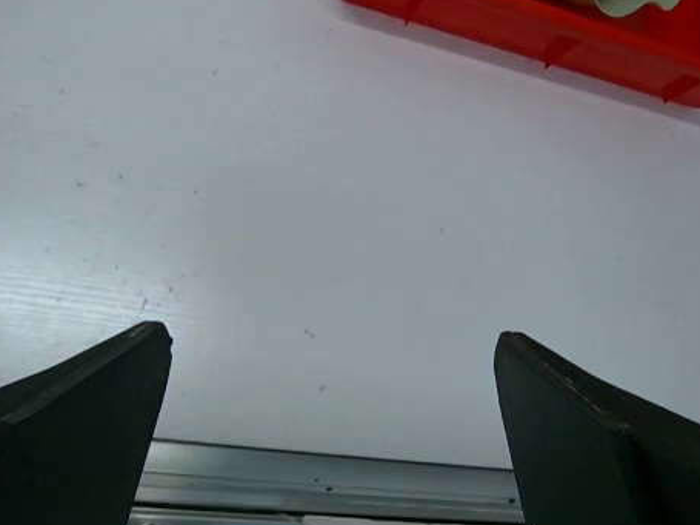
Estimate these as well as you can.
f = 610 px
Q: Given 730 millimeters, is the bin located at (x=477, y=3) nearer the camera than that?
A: yes
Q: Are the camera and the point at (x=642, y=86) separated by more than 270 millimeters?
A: yes
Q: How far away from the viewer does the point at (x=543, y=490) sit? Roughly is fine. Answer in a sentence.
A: Looking through the camera, the point at (x=543, y=490) is about 110 millimeters away.
